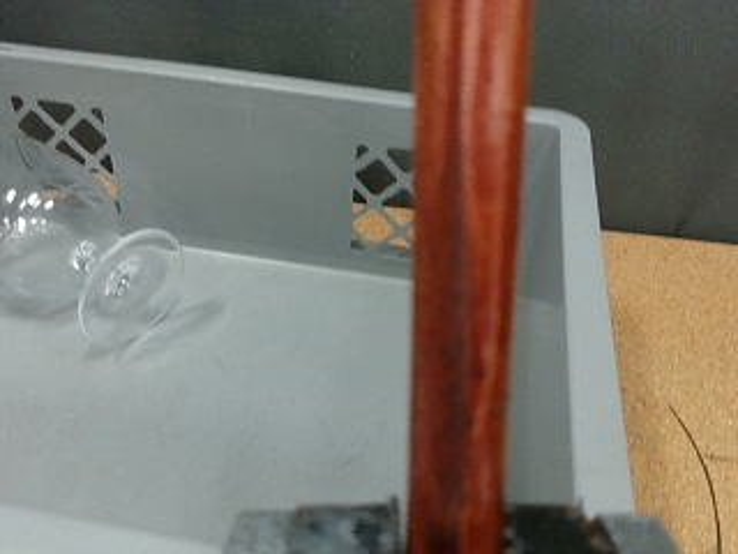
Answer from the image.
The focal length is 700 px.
Question: How much farther into the scene does the surface at (65, 42) lie than the surface at (58, 511)?
Answer: Approx. 257 millimetres

Question: What's farther from the viewpoint: the surface at (243, 372) or the surface at (33, 26)?
Answer: The surface at (33, 26)

Question: Find the distance between the surface at (151, 259) and the camera.
Answer: Approx. 413 millimetres

Question: Estimate how far from the lens the surface at (307, 312) is.
Answer: Approx. 415 millimetres

Question: what depth is the surface at (683, 368) at
Answer: Approx. 460 millimetres

